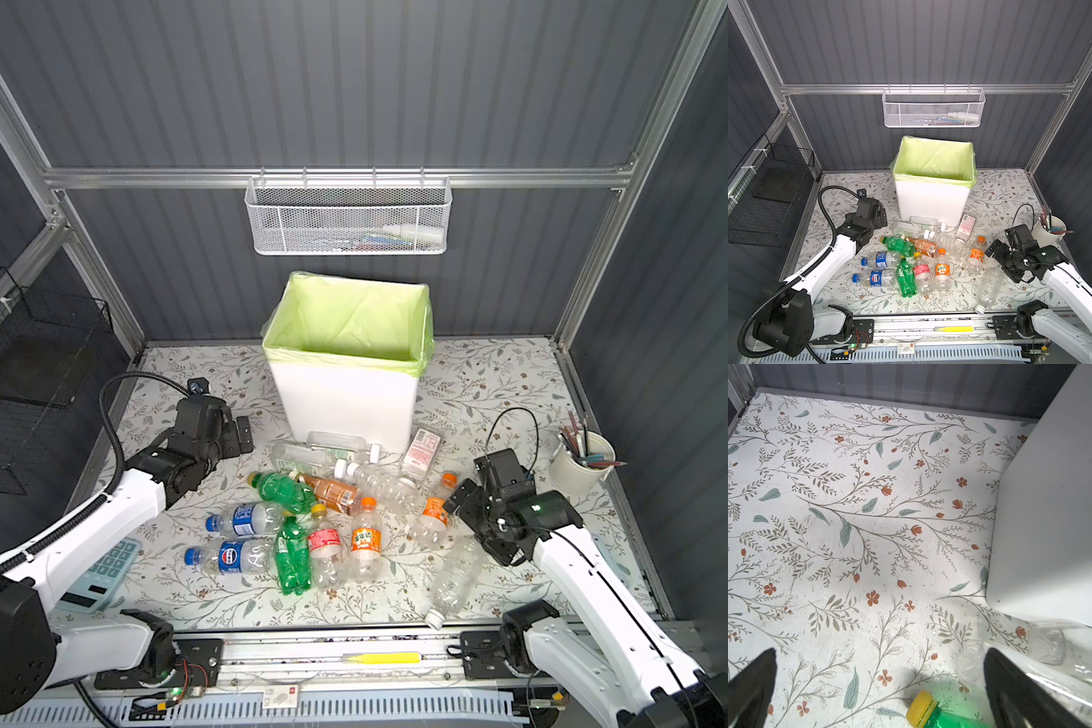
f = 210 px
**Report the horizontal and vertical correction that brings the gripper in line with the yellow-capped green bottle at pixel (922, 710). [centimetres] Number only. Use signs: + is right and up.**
4.1, -12.3

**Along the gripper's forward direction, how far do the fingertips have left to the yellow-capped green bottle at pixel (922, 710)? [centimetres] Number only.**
4.3

